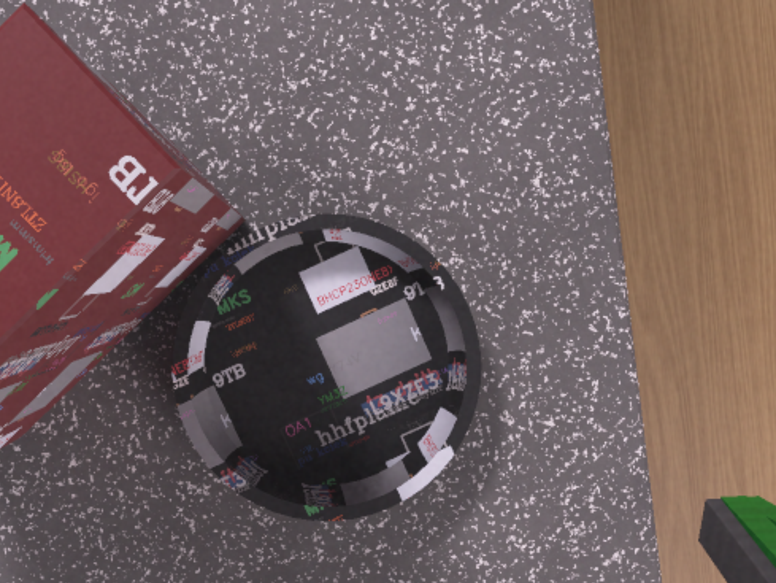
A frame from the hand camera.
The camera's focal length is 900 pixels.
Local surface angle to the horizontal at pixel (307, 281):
0 deg
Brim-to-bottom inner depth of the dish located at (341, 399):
18 millimeters
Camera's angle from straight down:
5 deg
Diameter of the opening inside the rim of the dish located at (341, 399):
92 millimeters
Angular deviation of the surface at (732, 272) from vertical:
90 deg
